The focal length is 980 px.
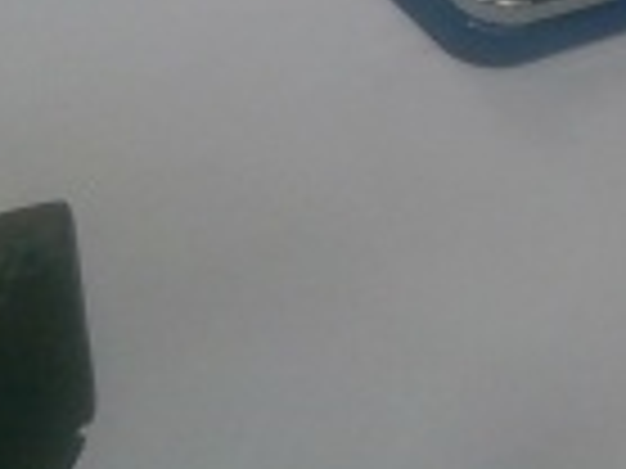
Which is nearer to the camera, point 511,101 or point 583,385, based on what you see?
point 583,385

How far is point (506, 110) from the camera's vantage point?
23.7 centimetres

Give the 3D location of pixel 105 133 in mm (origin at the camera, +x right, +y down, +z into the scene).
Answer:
(-45, -23, 223)

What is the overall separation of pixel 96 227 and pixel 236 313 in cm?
3.6

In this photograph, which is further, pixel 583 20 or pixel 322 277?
pixel 583 20

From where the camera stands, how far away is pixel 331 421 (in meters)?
0.17

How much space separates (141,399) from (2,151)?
0.07 meters

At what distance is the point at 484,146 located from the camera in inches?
8.94

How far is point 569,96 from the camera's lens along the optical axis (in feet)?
0.80

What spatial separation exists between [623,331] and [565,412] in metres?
0.02

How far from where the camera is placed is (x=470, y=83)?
24.4cm

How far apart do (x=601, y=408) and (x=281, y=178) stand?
8.4 cm

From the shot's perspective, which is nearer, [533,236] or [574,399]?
[574,399]

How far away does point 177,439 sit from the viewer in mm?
171

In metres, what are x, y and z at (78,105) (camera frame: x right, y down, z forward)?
(-0.052, -0.029, 0.229)

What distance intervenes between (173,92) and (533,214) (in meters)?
0.09

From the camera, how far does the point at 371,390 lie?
7.06 inches

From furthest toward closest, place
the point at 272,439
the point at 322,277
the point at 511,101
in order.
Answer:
the point at 511,101, the point at 322,277, the point at 272,439

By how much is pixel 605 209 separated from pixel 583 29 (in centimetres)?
6.4

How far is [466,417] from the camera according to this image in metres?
0.18

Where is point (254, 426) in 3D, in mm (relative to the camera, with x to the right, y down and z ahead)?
(-9, 33, 174)

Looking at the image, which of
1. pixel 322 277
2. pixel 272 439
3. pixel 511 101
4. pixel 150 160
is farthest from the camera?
pixel 511 101

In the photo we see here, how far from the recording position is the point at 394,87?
240 mm
